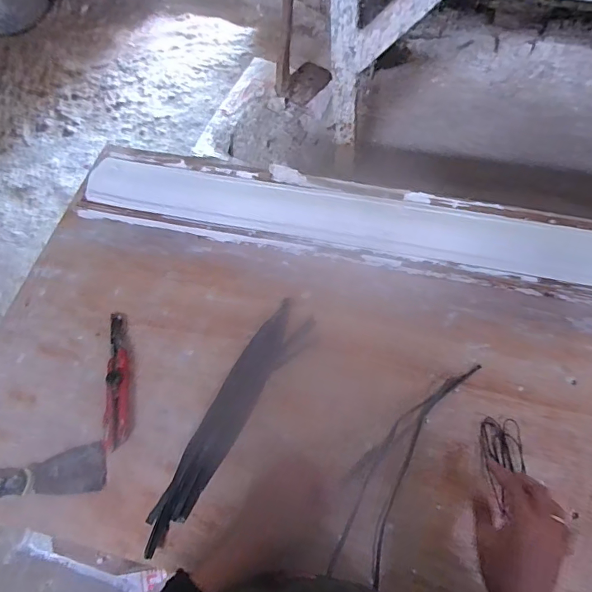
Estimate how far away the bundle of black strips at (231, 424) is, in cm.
57.8
